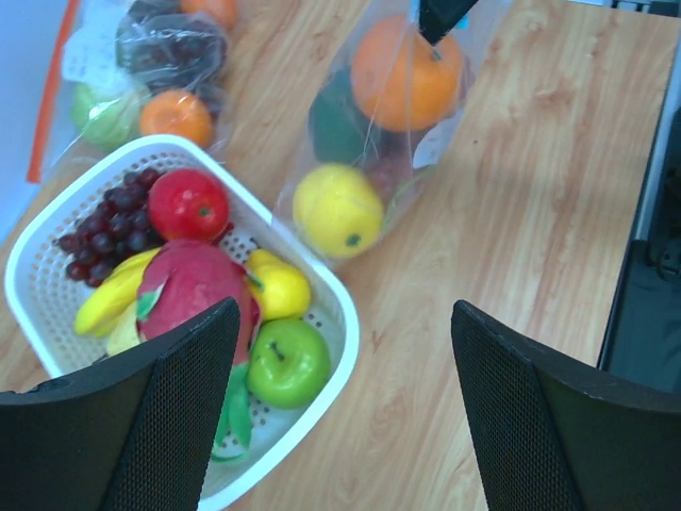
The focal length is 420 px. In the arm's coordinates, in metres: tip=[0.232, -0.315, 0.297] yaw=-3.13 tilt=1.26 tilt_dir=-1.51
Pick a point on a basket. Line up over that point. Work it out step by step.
Basket: pixel (44, 300)
Where the gripper would land: (396, 389)
Gap right in the picture ≈ -0.358 m
Gap up in the picture ≈ 0.085 m
Picture right, in the arm's axes = (cos(yaw), sin(yaw)) = (cos(-3.13), sin(-3.13)) = (-1.000, -0.012)
Picture up, in the arm's axes = (-sin(yaw), cos(yaw)) = (0.012, -1.000)
Move = gap right × picture right + gap up × picture up = -0.358 × (-1.000, -0.012) + 0.085 × (0.012, -1.000) = (0.359, -0.081) m
Target = tip + move = (0.232, -0.315) + (0.359, -0.081) = (0.591, -0.396) m
Distance to move = √(0.359² + (-0.081)²) = 0.368 m
Already lined up (within 0.02 m)? 0.368 ≥ 0.02, so no
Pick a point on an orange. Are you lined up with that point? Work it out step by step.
Orange: pixel (405, 79)
Where the gripper would land: (396, 389)
Gap right in the picture ≈ 0.028 m
Gap up in the picture ≈ 0.162 m
Picture right, in the arm's axes = (cos(yaw), sin(yaw)) = (cos(-3.13), sin(-3.13)) = (-1.000, -0.012)
Picture up, in the arm's axes = (-sin(yaw), cos(yaw)) = (0.012, -1.000)
Move = gap right × picture right + gap up × picture up = 0.028 × (-1.000, -0.012) + 0.162 × (0.012, -1.000) = (-0.026, -0.162) m
Target = tip + move = (0.232, -0.315) + (-0.026, -0.162) = (0.206, -0.477) m
Distance to move = √((-0.026)² + (-0.162)²) = 0.164 m
Lined up (within 0.02 m)? 0.164 ≥ 0.02, so no
